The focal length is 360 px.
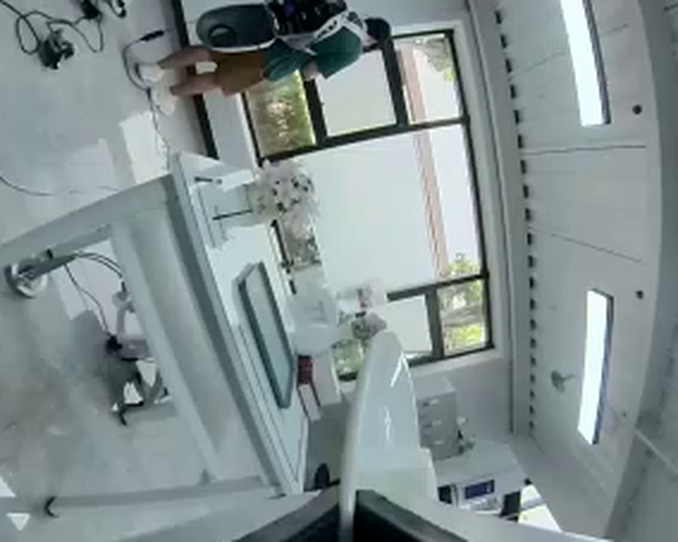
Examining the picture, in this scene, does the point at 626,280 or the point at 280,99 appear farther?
the point at 280,99

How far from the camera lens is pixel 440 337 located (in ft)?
14.002

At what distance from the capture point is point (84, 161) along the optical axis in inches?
57.99

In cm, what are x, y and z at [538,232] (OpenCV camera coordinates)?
(200.3, -41.9, 336.6)

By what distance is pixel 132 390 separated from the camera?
1439 millimetres

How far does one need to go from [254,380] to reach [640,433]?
8.710 ft

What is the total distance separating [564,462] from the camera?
3293 mm

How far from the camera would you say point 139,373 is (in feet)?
4.972

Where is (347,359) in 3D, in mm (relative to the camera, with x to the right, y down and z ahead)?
(101, 1083, 4311)

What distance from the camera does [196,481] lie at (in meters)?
1.670

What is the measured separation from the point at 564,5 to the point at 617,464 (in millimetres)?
3431

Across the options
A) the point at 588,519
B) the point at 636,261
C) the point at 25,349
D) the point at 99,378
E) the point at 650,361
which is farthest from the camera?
the point at 588,519

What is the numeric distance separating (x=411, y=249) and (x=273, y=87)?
2257 millimetres

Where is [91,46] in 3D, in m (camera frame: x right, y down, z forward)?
(-1.338, -1.261, 1.613)

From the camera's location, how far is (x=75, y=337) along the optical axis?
1184mm

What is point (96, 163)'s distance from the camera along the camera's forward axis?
1562mm

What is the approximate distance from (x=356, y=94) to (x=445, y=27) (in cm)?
114.4

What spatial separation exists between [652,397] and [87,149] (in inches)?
142.12

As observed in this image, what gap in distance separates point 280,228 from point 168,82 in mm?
1768

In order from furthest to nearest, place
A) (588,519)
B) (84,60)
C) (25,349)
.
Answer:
(588,519) > (84,60) > (25,349)

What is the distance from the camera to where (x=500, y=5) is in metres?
2.925

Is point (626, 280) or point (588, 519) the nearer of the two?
point (626, 280)
